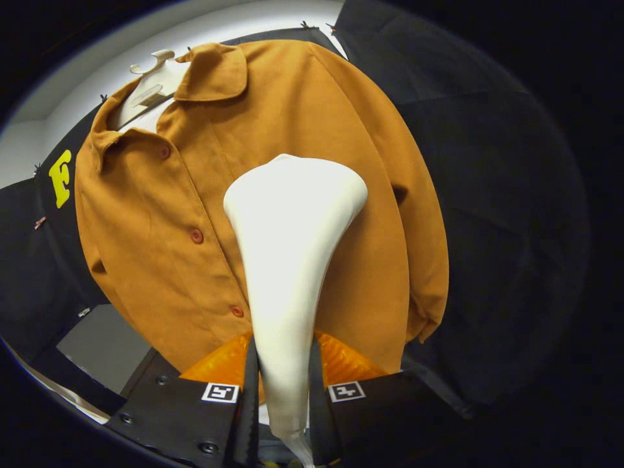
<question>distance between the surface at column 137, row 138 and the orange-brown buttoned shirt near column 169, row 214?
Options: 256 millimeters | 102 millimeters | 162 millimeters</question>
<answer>102 millimeters</answer>
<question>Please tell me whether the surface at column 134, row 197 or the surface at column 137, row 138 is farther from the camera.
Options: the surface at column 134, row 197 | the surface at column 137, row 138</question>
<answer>the surface at column 134, row 197</answer>
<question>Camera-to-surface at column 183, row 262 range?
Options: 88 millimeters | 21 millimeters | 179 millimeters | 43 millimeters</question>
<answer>179 millimeters</answer>
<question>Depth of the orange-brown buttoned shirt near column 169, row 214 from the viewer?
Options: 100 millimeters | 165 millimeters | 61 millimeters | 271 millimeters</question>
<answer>165 millimeters</answer>
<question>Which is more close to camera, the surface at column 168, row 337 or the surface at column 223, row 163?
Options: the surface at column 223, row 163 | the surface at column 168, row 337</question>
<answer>the surface at column 223, row 163</answer>
